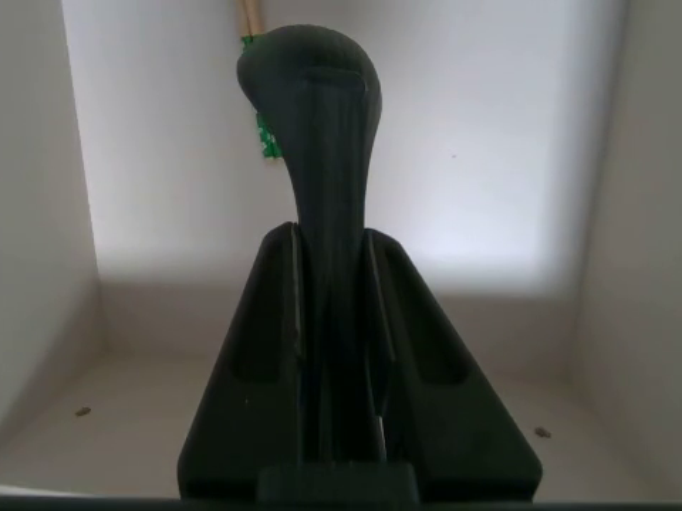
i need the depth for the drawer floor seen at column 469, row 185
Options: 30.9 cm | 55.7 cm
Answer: 30.9 cm
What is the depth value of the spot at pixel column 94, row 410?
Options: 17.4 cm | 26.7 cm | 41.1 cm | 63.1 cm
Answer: 26.7 cm
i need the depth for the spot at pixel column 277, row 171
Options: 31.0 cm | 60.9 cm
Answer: 31.0 cm
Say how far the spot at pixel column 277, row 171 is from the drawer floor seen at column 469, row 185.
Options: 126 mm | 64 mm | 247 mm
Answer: 126 mm
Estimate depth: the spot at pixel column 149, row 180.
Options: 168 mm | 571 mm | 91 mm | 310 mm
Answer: 310 mm
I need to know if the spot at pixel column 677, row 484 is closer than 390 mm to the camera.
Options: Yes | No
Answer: Yes
